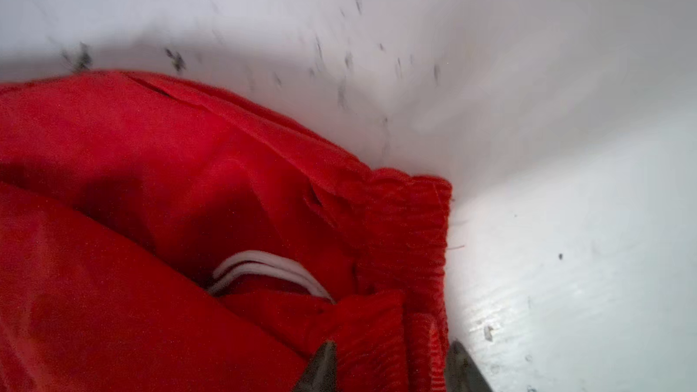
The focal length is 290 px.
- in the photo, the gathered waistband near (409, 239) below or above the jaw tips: above
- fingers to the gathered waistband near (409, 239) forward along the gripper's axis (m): 0.049
